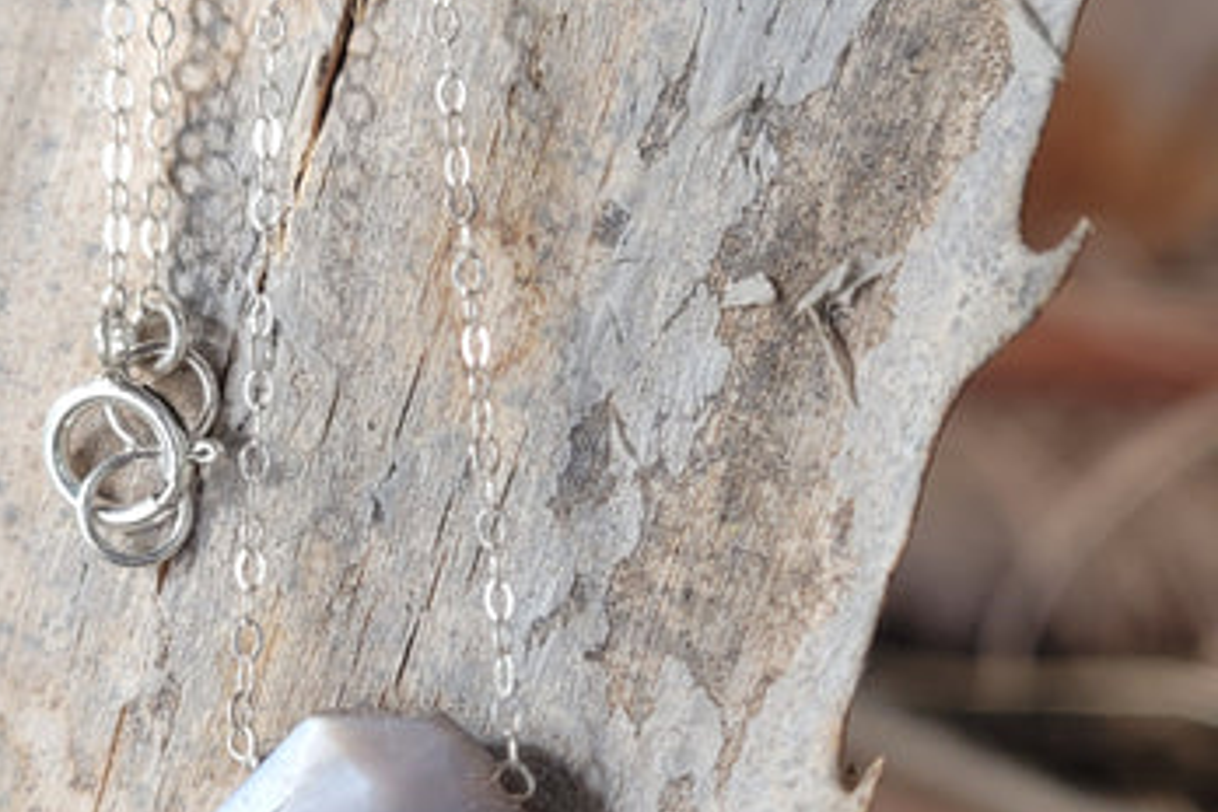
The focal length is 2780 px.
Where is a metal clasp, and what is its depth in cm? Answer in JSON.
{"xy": [138, 435], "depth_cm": 11.9}
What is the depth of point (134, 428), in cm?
11.9
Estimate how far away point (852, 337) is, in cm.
11.0
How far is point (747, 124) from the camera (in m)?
0.111
